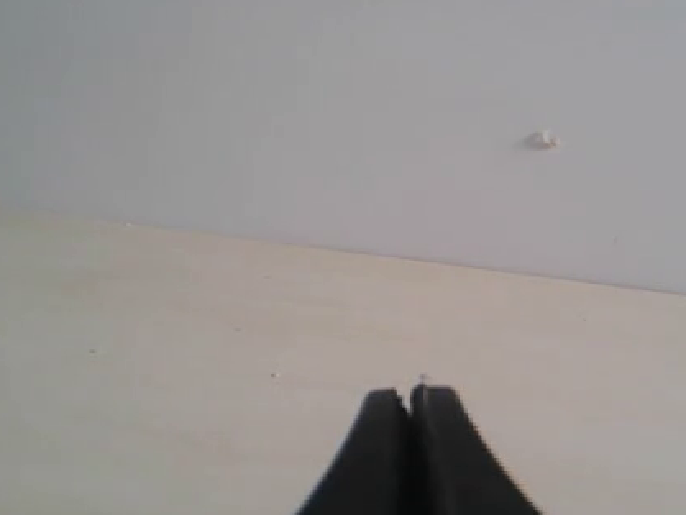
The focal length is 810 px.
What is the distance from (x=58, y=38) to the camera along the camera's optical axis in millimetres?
610

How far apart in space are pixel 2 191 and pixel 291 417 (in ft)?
1.148

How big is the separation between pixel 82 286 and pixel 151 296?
0.049 m

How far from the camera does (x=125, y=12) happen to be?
0.596 metres

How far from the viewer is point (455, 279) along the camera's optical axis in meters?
0.672

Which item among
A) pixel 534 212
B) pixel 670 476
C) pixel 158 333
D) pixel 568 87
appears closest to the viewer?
pixel 670 476

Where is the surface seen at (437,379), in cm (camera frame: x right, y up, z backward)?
(6.2, -8.1, -53.3)

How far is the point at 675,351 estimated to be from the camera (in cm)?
60.6

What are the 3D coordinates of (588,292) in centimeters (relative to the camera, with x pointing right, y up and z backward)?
(21.0, -3.0, -68.0)

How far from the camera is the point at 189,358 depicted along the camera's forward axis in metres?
0.525

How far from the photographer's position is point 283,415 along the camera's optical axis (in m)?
0.481

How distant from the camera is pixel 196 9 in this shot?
1.939ft

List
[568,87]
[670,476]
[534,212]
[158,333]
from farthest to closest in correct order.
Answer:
[534,212]
[568,87]
[158,333]
[670,476]

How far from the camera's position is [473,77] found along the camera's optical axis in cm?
60.3

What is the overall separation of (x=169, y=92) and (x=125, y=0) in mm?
72

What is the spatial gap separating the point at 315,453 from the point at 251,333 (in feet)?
0.421

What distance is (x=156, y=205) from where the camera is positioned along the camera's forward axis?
0.679 meters

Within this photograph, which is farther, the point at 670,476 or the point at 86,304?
the point at 86,304

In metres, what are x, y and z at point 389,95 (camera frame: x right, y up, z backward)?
(0.036, 0.124, -0.615)

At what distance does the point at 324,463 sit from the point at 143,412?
10.8cm

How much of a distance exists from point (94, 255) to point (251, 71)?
0.186 meters

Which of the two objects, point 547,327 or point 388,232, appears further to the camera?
point 388,232

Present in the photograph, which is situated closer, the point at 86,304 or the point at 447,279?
the point at 86,304
